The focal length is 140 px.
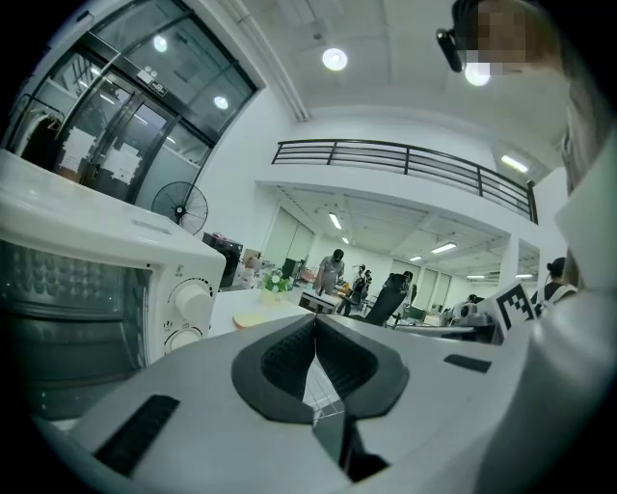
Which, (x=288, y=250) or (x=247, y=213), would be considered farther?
(x=288, y=250)

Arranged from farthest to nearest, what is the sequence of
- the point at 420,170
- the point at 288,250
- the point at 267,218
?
the point at 288,250
the point at 267,218
the point at 420,170

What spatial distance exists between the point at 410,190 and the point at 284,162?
9.102 feet

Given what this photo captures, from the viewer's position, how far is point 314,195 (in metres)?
3.587

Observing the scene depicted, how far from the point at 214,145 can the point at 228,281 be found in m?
2.664

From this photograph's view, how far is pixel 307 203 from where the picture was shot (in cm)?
431.6

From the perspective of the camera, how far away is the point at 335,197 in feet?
10.754

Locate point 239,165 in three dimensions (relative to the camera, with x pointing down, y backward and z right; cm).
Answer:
(-167.8, -265.0, -149.2)

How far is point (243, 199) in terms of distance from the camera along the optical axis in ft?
9.892

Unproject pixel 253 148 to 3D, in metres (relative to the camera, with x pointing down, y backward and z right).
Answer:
(-2.173, -2.768, -1.287)

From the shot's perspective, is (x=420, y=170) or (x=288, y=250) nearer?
(x=420, y=170)

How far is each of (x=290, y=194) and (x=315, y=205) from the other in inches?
31.51

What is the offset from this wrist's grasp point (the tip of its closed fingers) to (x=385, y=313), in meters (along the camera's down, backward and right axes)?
(0.598, -1.126, 0.705)

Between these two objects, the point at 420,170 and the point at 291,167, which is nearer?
the point at 420,170

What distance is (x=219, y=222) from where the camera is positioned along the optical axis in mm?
2631

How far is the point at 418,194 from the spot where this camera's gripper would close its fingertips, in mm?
2545

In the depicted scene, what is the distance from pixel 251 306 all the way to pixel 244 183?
3.082m

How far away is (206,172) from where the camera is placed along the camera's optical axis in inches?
83.49

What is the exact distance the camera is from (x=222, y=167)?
2341 mm

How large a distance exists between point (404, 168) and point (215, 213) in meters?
3.636

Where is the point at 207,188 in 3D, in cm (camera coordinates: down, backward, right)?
(-104.0, -223.9, -188.4)

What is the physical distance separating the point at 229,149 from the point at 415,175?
349.2 centimetres

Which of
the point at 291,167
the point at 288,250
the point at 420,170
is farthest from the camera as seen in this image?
the point at 288,250

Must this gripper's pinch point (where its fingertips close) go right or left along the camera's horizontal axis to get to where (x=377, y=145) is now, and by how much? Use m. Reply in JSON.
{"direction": "right", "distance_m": 1.330}

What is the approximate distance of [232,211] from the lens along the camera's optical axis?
9.358 ft

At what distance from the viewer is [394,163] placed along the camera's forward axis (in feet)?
7.388

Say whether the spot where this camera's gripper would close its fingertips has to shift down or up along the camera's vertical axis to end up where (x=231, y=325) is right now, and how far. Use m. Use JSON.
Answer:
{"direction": "down", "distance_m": 0.200}
